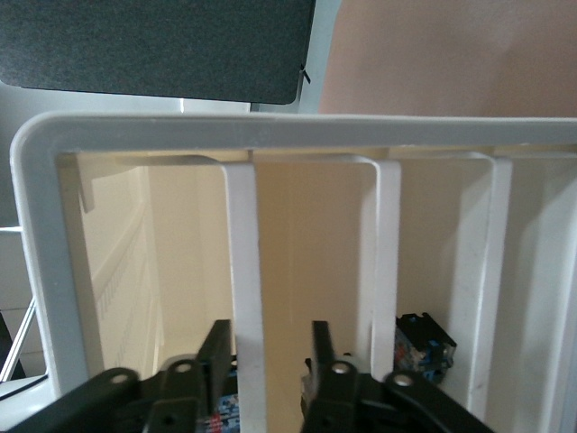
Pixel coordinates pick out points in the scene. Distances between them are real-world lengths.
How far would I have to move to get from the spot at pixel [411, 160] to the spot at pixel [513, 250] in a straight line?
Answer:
9.8 cm.
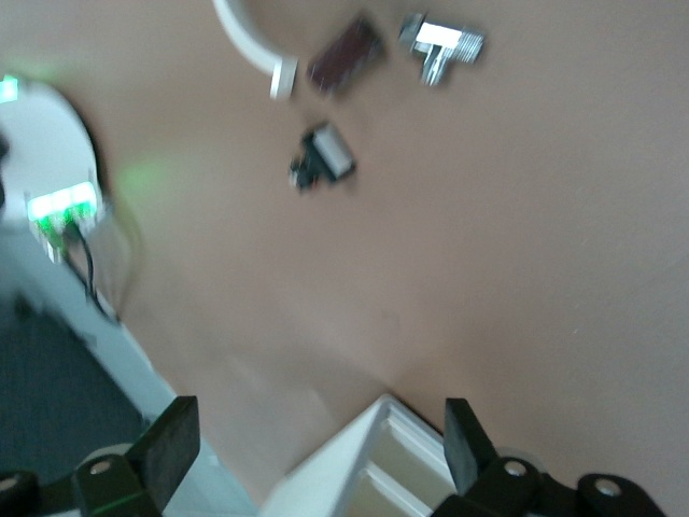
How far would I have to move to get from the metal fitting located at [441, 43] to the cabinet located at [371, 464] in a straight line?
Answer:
39.0 cm.
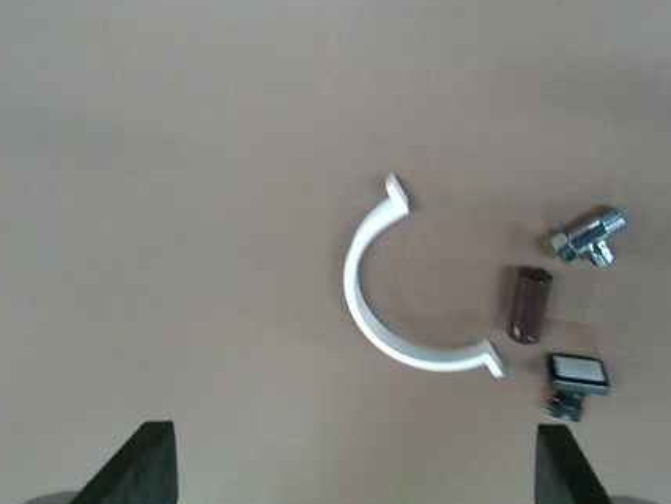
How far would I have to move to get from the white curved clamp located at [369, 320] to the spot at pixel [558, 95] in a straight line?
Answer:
24.6 cm.
